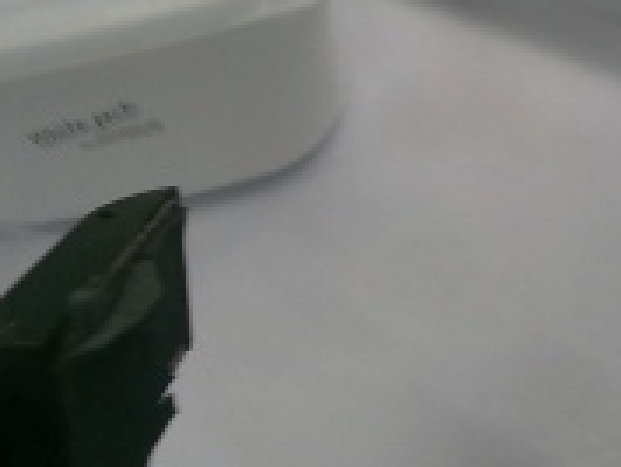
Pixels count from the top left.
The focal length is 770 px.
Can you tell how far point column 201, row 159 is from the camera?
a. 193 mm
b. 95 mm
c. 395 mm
a.
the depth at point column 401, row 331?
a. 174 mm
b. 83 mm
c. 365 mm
a.
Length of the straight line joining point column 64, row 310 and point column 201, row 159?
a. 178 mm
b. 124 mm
b.
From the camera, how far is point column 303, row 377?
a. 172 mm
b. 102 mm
a.
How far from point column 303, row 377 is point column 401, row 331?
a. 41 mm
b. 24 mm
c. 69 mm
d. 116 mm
b.
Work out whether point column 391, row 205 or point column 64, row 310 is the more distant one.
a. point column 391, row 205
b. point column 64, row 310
a.
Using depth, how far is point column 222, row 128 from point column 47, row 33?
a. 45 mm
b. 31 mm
a.
